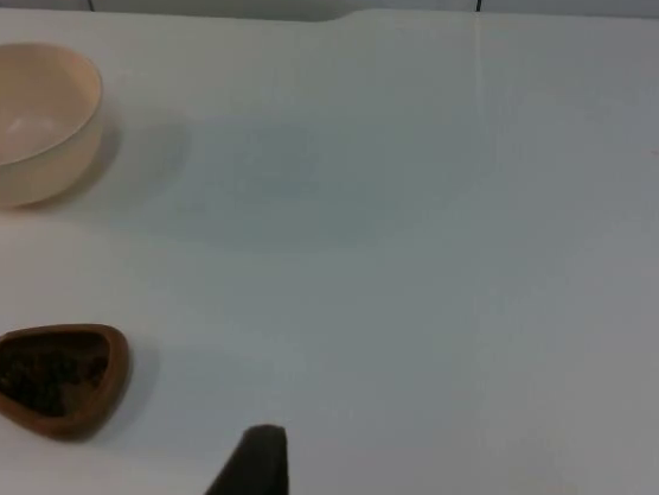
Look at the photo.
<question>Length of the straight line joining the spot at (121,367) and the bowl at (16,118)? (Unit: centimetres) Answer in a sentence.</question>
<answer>A string stretched from the spot at (121,367) to the bowl at (16,118) would measure 27.2 centimetres.</answer>
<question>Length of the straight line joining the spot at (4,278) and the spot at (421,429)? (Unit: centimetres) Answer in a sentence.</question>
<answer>A string stretched from the spot at (4,278) to the spot at (421,429) would measure 30.4 centimetres.</answer>
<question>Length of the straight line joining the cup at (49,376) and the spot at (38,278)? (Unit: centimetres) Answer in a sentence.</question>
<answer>A string stretched from the cup at (49,376) to the spot at (38,278) would measure 9.1 centimetres.</answer>
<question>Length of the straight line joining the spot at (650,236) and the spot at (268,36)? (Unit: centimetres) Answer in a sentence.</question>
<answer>A string stretched from the spot at (650,236) to the spot at (268,36) would measure 39.5 centimetres.</answer>
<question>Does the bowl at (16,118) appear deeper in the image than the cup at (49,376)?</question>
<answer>yes</answer>
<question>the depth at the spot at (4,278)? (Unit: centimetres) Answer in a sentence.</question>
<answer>In camera coordinates, the spot at (4,278) has a depth of 50.4 centimetres.</answer>
